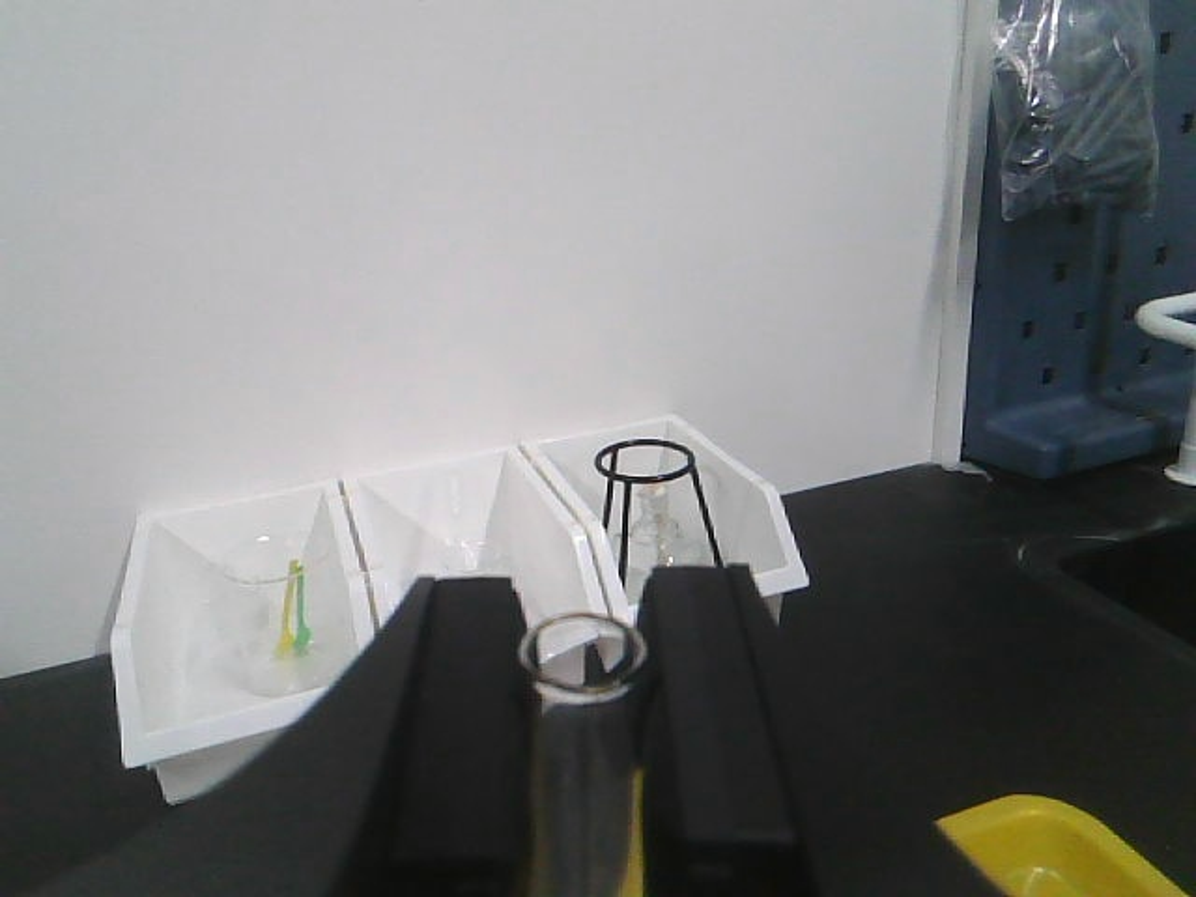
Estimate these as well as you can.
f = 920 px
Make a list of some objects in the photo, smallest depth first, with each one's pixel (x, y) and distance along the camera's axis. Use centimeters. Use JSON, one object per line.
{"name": "yellow plastic tray", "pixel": [1028, 845], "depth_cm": 50.4}
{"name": "white plastic bin", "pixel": [202, 686], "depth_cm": 69.9}
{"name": "white plastic bin", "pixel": [748, 518], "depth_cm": 74.0}
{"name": "black wire stand", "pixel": [606, 460], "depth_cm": 79.5}
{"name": "white pipe", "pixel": [1159, 318], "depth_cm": 80.8}
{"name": "white plastic bin", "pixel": [481, 514], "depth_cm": 83.0}
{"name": "clear plastic bag", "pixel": [1073, 94], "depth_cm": 83.7}
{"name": "blue pegboard panel", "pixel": [1062, 374], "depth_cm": 101.2}

